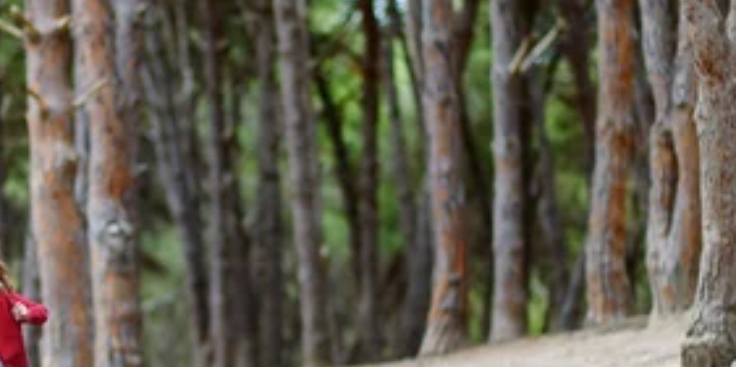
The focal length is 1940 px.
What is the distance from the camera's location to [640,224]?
1195 inches

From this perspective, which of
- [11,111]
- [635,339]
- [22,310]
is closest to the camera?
[22,310]

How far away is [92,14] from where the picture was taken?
19.7 meters

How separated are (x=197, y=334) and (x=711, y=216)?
16.6 metres

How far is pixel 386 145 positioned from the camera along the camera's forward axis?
4036 centimetres

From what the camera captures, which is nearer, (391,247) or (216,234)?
(216,234)

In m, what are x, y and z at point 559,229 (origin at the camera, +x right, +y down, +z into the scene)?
(2.81, 0.68, 28.79)

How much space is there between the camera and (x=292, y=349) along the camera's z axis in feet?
130

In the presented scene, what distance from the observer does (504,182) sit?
72.7 feet

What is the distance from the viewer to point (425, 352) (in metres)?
22.2

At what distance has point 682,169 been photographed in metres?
17.7

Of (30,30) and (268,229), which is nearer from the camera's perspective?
(30,30)

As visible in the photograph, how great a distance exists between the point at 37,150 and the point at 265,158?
31.9ft

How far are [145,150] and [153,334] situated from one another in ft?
23.7

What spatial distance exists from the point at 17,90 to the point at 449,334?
12.0m

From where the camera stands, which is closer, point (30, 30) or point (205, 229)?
point (30, 30)

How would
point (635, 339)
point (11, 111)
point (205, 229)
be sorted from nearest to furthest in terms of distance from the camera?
point (635, 339), point (11, 111), point (205, 229)

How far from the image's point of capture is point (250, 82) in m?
37.5

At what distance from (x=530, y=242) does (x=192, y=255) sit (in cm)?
756

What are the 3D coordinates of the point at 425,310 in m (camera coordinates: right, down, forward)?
(0.90, 1.98, 30.26)

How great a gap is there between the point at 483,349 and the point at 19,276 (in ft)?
71.6

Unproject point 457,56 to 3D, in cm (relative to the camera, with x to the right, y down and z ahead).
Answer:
(116, -166, 2554)

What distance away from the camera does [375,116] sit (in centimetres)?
3032
